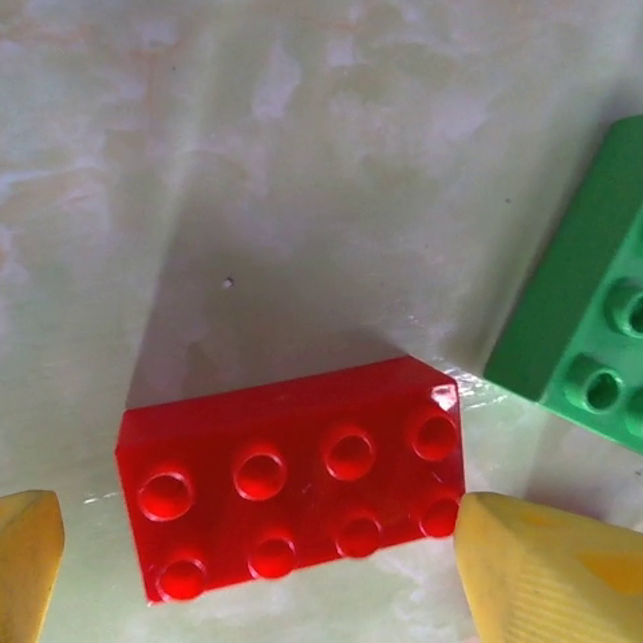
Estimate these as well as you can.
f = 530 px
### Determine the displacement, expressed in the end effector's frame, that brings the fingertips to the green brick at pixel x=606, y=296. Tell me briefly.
Go 6.7 cm right, 2.8 cm up and 2.2 cm forward.

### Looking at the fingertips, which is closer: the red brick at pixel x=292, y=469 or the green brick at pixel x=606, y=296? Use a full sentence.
Among the red brick at pixel x=292, y=469 and the green brick at pixel x=606, y=296, the end effector's fingertips are closer to the red brick.

